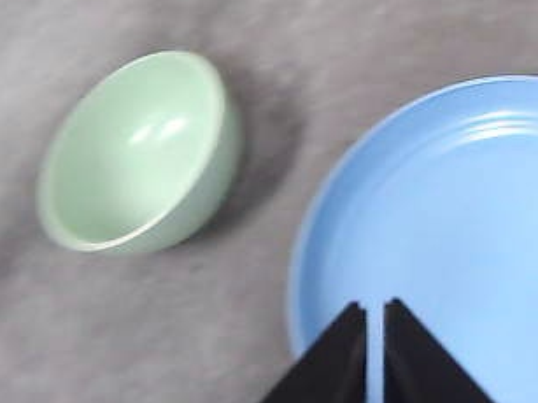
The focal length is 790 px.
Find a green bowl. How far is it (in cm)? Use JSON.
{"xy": [137, 170], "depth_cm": 53.9}
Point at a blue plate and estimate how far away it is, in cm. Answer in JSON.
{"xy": [516, 205], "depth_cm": 39.4}
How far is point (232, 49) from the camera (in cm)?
55.8
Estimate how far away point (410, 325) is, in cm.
11.1
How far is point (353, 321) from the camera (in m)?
0.113
